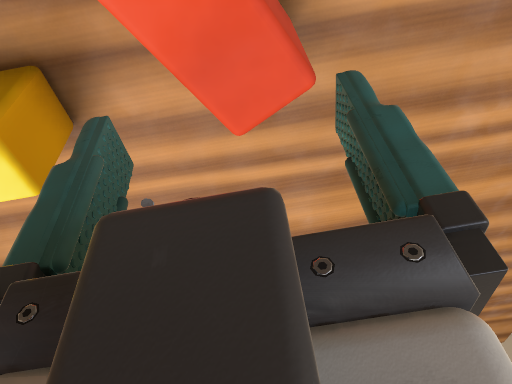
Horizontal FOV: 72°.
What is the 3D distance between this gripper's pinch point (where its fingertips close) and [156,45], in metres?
0.057

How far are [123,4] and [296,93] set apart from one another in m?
0.095

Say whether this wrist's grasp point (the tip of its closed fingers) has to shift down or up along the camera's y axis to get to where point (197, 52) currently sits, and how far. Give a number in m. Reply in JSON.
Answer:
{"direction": "up", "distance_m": 0.039}

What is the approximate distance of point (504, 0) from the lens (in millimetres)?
268

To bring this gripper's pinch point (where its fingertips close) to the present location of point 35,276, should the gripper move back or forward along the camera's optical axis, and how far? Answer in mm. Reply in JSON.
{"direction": "back", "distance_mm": 63}

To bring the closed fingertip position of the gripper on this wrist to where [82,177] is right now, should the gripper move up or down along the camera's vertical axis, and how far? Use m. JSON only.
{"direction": "down", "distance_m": 0.026}

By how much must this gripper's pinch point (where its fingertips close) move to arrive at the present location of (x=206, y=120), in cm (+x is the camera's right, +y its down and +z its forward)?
(-3.2, -3.4, 16.4)

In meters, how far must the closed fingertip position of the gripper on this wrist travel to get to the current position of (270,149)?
0.195

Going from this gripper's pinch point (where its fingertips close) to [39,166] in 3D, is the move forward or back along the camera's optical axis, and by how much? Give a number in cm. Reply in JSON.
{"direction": "forward", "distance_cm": 9.5}

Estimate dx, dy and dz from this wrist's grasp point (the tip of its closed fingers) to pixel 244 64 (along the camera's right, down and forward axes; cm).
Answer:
(0.7, -3.5, 2.8)

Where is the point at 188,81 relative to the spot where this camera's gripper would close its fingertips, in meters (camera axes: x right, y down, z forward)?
(-0.023, -0.028, 0.031)

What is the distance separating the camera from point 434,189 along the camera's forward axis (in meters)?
0.091

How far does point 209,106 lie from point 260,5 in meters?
0.059

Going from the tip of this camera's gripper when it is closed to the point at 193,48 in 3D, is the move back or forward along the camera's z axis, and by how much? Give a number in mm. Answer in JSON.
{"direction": "forward", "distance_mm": 20}

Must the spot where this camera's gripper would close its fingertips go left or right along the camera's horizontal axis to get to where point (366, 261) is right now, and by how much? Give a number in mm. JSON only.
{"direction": "right", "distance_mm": 34}

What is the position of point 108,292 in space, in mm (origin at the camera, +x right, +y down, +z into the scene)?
(-20, 13, 47)

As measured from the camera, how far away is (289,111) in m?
0.320

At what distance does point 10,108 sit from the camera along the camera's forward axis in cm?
23.0

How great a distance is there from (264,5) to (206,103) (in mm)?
59

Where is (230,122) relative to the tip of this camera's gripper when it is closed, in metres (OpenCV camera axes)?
(-0.002, -0.010, 0.051)
